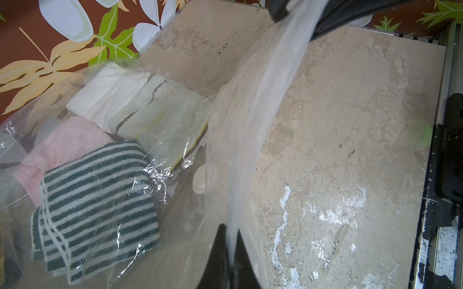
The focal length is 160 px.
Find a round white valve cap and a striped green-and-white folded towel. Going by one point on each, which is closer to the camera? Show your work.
Round white valve cap: pixel (198, 180), depth ~ 31.6 cm
Striped green-and-white folded towel: pixel (94, 200), depth ~ 26.7 cm
Compare the depths: 26.7 < 31.6
Closer: striped green-and-white folded towel
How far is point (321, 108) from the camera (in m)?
0.34
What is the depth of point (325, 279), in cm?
23.6
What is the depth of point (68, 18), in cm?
36.3
